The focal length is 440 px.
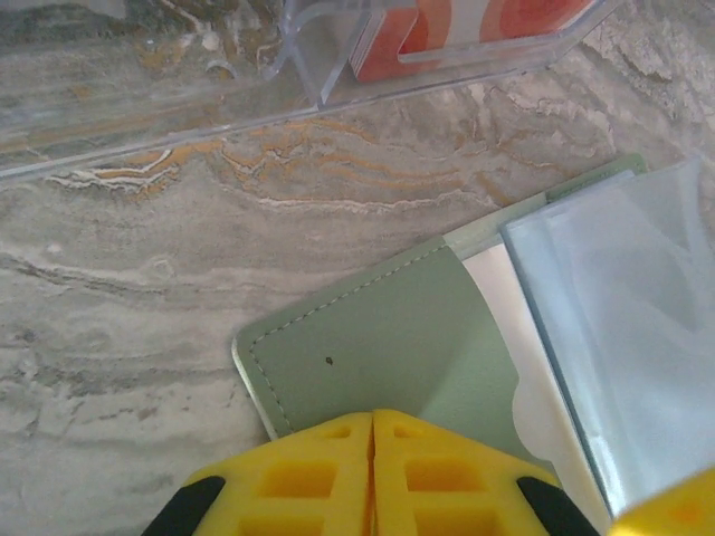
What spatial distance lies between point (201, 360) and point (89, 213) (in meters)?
0.033

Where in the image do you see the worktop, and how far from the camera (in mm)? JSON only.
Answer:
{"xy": [135, 257], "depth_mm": 80}

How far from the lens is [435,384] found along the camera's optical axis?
102 mm

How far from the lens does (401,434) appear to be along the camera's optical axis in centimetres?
7.9

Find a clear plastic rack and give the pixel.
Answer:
[303,57]

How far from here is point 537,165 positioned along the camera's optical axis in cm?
13.6

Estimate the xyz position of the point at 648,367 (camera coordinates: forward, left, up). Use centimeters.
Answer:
(12.9, -8.5, -2.9)

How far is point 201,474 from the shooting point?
0.063 metres

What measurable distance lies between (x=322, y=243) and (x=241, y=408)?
3.8 cm

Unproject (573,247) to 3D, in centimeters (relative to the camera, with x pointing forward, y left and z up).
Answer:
(12.2, -5.9, 0.6)

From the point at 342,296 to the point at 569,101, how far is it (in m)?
0.110

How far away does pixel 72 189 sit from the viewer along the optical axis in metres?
0.076

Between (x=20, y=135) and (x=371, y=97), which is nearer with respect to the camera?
(x=20, y=135)

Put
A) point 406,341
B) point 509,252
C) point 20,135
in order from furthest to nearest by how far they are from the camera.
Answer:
point 509,252 > point 406,341 > point 20,135

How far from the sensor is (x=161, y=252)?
0.082 m

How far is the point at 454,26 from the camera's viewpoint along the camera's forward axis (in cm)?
10.5

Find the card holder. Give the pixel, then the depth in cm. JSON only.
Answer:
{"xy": [380, 347], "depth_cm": 9.8}

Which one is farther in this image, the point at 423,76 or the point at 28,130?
the point at 423,76

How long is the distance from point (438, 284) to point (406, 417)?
36mm

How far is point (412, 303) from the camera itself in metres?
0.104
